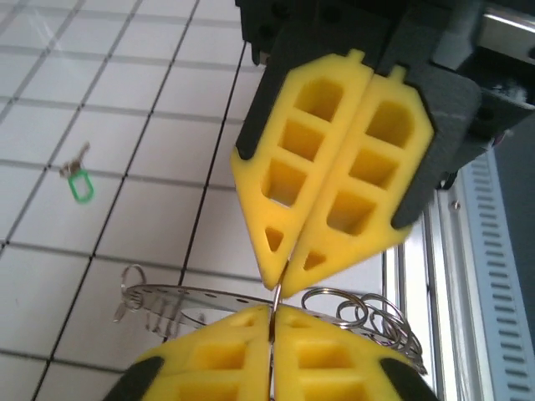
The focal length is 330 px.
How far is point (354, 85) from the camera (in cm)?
8.3
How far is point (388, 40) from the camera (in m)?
0.085
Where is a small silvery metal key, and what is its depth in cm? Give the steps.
Pixel: (77, 175)
Opposite edges: (60, 175), (87, 173)
Apparent size = sqrt((87 - 60)^2 + (175 - 173)^2) = 27 px
Real size: about 3.3 cm
Distance from the camera = focal length * real size / apparent size = 330 * 3.3 / 27 = 40.3 cm
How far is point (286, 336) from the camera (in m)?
0.073
